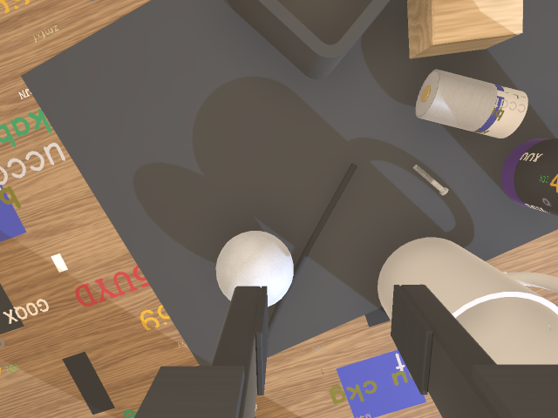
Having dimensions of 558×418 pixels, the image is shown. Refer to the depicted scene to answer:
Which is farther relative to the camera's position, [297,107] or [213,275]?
[213,275]

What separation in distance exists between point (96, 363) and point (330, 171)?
0.263 m

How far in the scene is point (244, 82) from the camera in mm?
254

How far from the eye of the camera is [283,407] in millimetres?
312

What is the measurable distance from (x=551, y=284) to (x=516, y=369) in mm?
199

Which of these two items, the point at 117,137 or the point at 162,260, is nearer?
the point at 117,137

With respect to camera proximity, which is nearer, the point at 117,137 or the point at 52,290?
the point at 117,137

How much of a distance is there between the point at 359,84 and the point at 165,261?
0.677 ft

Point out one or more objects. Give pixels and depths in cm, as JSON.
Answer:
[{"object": "bolt", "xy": [432, 181], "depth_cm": 26.3}, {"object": "mug", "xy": [472, 285], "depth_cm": 19.3}, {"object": "battery", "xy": [471, 104], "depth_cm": 22.4}, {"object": "ball", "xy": [255, 265], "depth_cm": 22.6}, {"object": "block", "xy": [460, 24], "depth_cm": 20.7}]

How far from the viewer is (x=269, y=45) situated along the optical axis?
24.9 centimetres

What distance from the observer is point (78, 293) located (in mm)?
291

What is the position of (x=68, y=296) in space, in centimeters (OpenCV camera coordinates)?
(-17.8, 7.4, 29.1)

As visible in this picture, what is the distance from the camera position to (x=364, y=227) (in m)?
0.276

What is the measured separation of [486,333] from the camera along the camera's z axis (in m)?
0.254

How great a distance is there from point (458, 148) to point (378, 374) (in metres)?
0.203

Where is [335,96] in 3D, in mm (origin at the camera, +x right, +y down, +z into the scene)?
(42, -84, 255)

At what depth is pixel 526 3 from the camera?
0.242m

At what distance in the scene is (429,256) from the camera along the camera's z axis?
0.797ft
